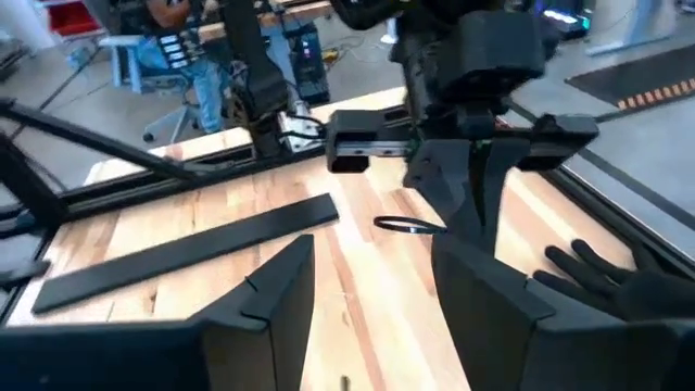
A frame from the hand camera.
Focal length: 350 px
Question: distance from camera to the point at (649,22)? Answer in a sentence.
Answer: The point at (649,22) has a depth from the camera of 2.84 m.

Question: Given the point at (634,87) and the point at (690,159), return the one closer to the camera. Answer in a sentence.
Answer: Comparing the point at (634,87) and the point at (690,159), the smaller distance from the camera belongs to the point at (690,159).

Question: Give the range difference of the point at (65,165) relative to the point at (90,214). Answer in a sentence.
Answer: The offset in depth of the point at (65,165) relative to the point at (90,214) is 1.74 m.

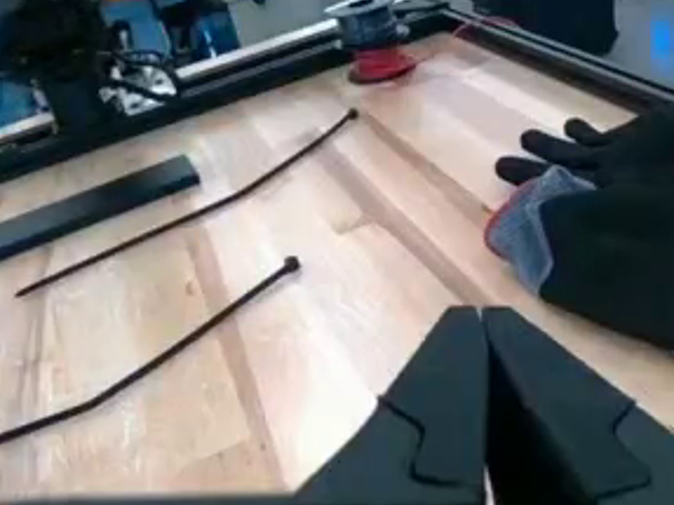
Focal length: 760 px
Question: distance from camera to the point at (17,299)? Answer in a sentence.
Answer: The point at (17,299) has a depth from the camera of 0.52 m.

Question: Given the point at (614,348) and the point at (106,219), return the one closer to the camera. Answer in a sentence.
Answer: Comparing the point at (614,348) and the point at (106,219), the smaller distance from the camera belongs to the point at (614,348).

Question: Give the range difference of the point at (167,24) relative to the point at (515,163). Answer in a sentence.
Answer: The offset in depth of the point at (167,24) relative to the point at (515,163) is 2.00 m.

